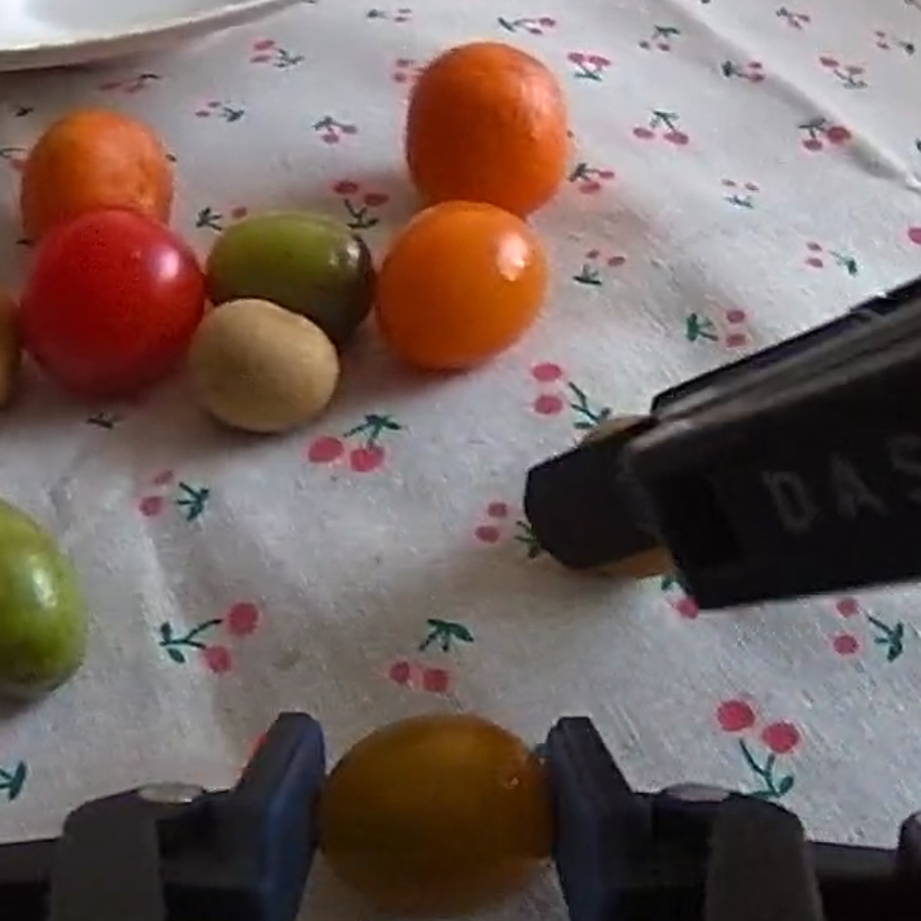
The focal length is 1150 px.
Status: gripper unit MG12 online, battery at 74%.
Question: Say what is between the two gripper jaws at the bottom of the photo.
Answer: A shiny, brownish-orange oval item is between the gripper jaws.

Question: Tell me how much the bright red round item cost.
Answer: I can't tell its price from the photo.

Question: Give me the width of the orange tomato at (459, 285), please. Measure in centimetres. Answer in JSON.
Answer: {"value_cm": 4}

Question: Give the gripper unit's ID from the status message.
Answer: MG12

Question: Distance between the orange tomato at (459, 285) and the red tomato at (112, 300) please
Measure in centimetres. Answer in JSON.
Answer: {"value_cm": 7}

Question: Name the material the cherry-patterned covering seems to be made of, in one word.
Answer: Fabric

